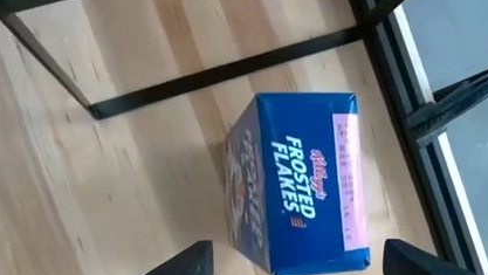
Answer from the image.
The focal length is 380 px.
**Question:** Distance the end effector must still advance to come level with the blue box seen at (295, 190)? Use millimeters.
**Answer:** 41 mm

